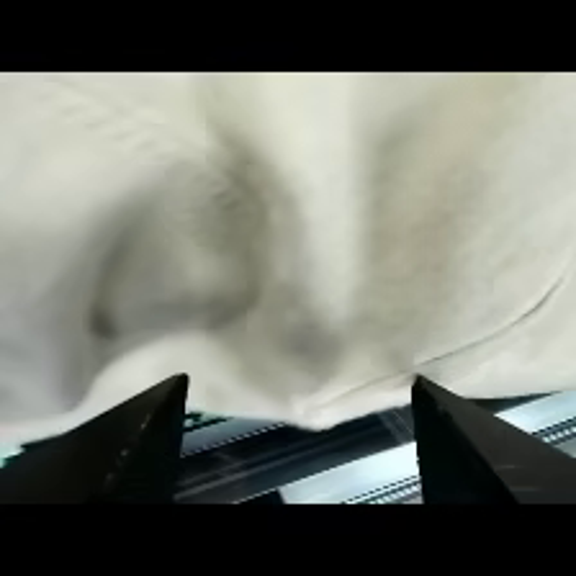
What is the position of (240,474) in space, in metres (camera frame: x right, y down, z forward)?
(-0.017, 0.081, 0.281)

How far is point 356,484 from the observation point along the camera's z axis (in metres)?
0.312

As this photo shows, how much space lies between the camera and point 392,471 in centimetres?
31.7

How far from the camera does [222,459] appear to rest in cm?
27.4

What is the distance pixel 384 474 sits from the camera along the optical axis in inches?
12.43

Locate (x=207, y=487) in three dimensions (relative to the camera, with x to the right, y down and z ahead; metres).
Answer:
(-0.031, 0.085, 0.277)

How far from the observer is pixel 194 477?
0.272 metres

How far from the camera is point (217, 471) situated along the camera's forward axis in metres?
0.276

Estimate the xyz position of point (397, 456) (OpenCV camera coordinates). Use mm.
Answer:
(61, 81, 314)

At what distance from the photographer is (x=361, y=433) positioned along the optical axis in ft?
0.977

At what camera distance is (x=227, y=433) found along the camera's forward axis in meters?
0.269

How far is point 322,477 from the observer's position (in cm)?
30.1
